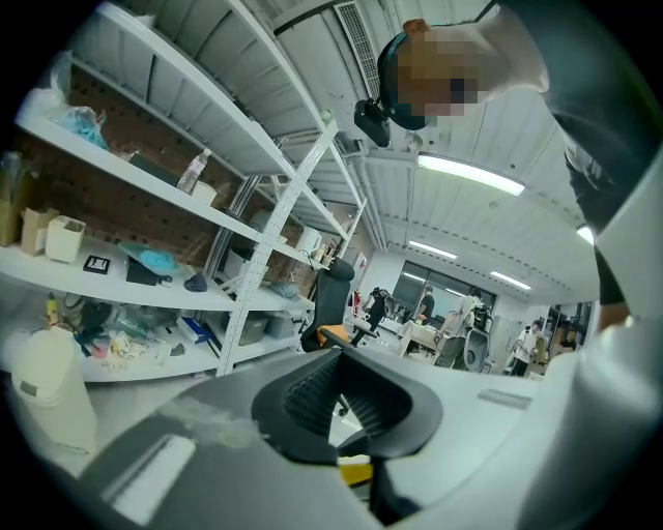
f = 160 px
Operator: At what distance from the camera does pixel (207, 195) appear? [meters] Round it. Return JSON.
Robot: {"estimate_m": 0.50}
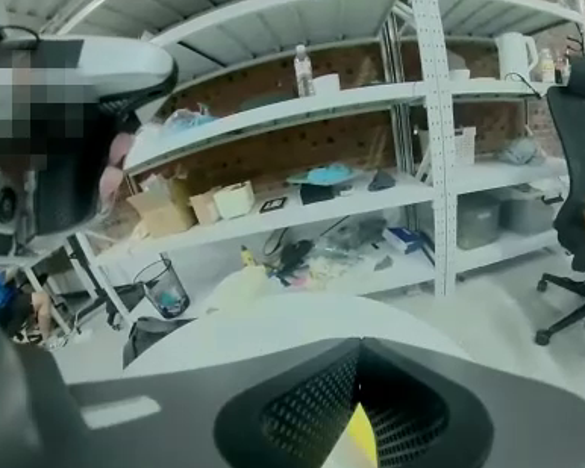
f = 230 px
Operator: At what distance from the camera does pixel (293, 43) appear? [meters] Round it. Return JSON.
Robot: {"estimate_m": 1.05}
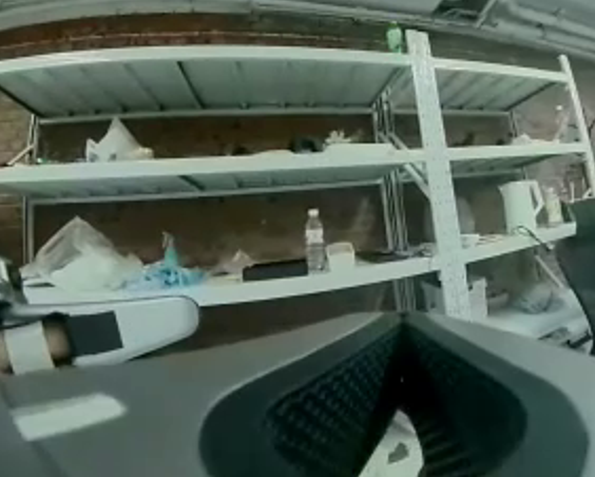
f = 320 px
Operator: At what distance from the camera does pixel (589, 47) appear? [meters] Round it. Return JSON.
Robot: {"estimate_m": 1.55}
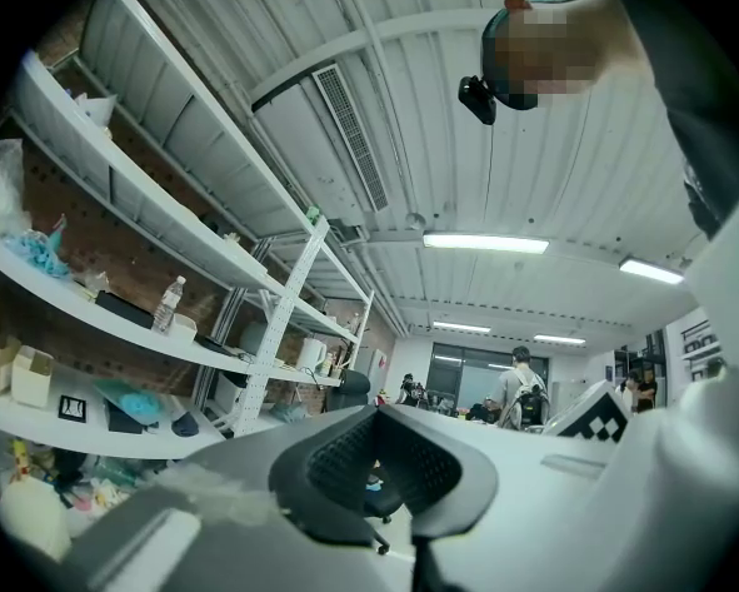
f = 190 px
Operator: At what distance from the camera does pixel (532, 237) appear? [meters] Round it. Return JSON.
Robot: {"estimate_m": 1.33}
